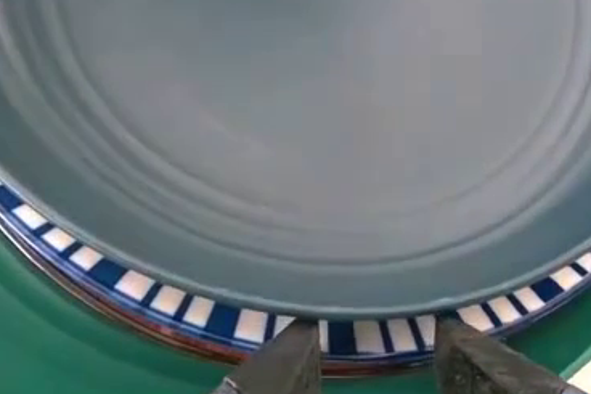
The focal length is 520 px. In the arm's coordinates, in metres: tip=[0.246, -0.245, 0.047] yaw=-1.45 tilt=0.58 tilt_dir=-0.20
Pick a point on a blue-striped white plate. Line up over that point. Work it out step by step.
Blue-striped white plate: pixel (360, 335)
Going straight down, the gripper lands at: (374, 338)
Gap right in the picture ≈ -0.003 m
Gap up in the picture ≈ 0.000 m
Picture right, in the arm's axes = (cos(yaw), sin(yaw)) = (cos(-1.45), sin(-1.45)) = (0.121, -0.993)
Picture up, in the arm's axes = (-sin(yaw), cos(yaw)) = (0.993, 0.121)
Move = gap right · picture right + gap up · picture up = -0.003 · (0.121, -0.993) + 0.000 · (0.993, 0.121) = (0.000, 0.003) m
Target = tip + move = (0.246, -0.245) + (0.000, 0.003) = (0.246, -0.242) m
Length of the move = √(0.000² + 0.003²) = 0.003 m
Lined up before the move (within 0.02 m)? 0.003 < 0.02, so yes
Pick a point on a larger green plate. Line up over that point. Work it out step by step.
Larger green plate: pixel (5, 338)
Going straight down, the gripper lands at: (374, 338)
Gap right in the picture ≈ -0.083 m
Gap up in the picture ≈ 0.000 m
Picture right, in the arm's axes = (cos(yaw), sin(yaw)) = (cos(-1.45), sin(-1.45)) = (0.121, -0.993)
Picture up, in the arm's axes = (-sin(yaw), cos(yaw)) = (0.993, 0.121)
Move = gap right · picture right + gap up · picture up = -0.083 · (0.121, -0.993) + 0.000 · (0.993, 0.121) = (-0.010, 0.082) m
Target = tip + move = (0.246, -0.245) + (-0.010, 0.082) = (0.236, -0.163) m
Length of the move = √((-0.010)² + 0.082²) = 0.083 m
Lined up before the move (within 0.02 m)? 0.083 ≥ 0.02, so no
